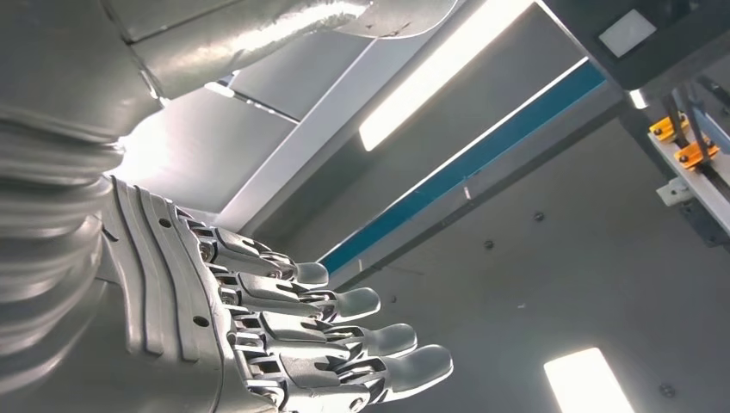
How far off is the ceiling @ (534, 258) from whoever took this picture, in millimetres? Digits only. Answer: 1467
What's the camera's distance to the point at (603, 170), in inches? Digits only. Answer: 51.9
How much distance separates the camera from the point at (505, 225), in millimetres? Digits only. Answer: 1541
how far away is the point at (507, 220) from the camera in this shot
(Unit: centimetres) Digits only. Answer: 153.4
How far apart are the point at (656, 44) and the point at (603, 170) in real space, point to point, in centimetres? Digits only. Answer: 120.3
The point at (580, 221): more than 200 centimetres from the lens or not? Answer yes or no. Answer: no
